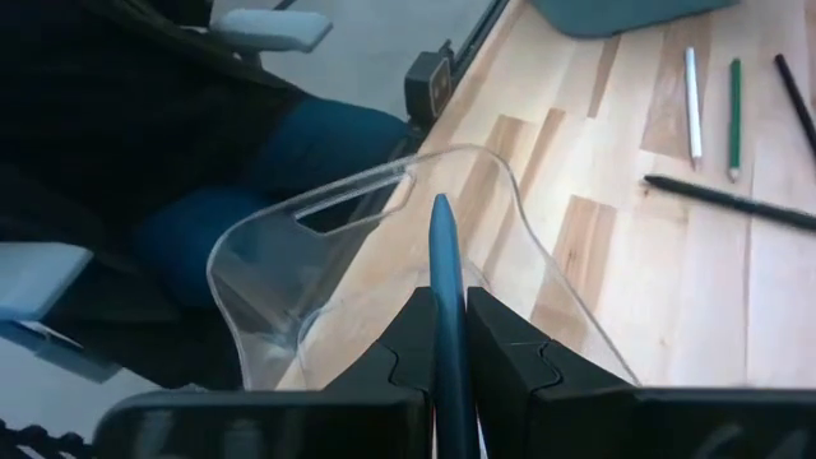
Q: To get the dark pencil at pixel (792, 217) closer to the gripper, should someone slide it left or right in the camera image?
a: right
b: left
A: b: left
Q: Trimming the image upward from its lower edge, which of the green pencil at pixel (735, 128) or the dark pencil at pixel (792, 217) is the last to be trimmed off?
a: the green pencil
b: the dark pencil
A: a: the green pencil
